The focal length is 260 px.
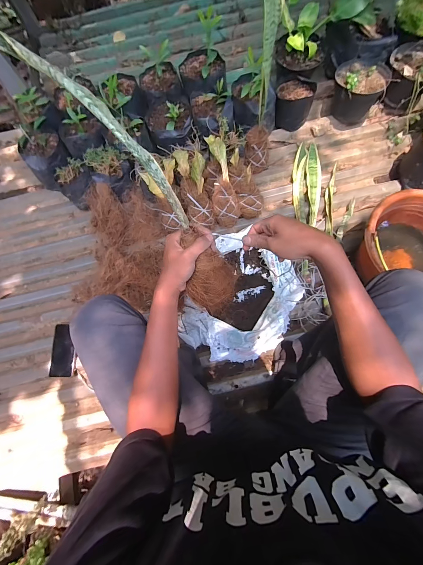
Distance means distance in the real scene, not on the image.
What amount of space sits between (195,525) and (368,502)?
0.546 ft

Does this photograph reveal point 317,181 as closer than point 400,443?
No

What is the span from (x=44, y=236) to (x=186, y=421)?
2.788 feet

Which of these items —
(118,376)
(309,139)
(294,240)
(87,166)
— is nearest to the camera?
(294,240)

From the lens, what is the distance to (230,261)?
0.842 meters

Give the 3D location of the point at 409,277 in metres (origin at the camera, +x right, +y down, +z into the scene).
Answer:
(0.304, -0.008, 0.400)

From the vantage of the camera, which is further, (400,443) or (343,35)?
(343,35)

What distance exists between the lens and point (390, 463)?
288mm

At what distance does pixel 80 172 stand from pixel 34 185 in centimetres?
28.1

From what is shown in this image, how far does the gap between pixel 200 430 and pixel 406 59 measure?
4.246ft

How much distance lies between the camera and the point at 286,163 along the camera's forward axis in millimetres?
948

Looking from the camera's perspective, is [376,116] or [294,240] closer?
[294,240]

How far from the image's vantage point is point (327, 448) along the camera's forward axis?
0.461 m

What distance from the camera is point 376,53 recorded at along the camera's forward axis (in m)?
0.888

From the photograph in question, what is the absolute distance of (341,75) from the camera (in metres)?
0.884

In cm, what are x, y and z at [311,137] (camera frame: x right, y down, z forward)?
(37.1, -53.7, 96.8)

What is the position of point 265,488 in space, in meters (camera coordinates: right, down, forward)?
(0.067, 0.254, 0.322)

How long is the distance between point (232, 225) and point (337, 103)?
1.899ft

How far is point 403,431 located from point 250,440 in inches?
11.36

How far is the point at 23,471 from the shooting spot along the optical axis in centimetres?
74.8

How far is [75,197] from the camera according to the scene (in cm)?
88.4

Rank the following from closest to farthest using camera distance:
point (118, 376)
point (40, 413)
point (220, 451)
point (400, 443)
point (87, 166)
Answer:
point (400, 443) → point (118, 376) → point (220, 451) → point (40, 413) → point (87, 166)

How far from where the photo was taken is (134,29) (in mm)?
1163
